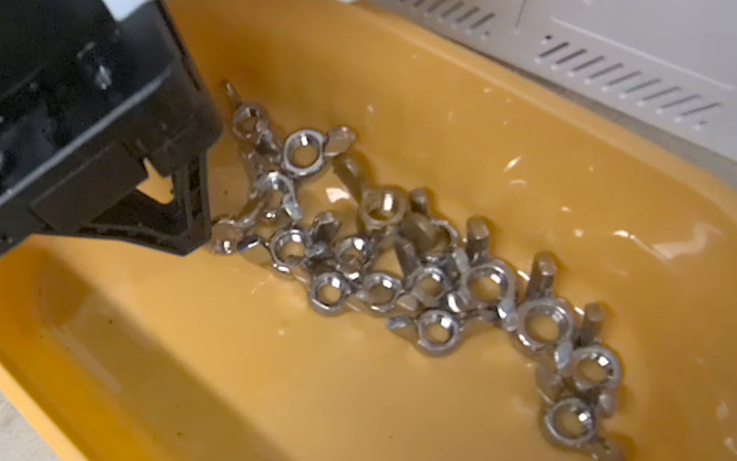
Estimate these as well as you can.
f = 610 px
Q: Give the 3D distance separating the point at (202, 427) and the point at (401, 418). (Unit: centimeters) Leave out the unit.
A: 7.3
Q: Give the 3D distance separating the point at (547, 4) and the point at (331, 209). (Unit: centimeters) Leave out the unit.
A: 9.9
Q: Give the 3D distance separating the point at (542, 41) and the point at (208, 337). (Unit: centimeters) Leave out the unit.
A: 16.4
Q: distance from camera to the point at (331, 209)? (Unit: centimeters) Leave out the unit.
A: 26.5
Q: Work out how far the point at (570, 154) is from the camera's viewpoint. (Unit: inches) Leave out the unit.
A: 8.4
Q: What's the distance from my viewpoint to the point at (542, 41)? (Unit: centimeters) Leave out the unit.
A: 28.2
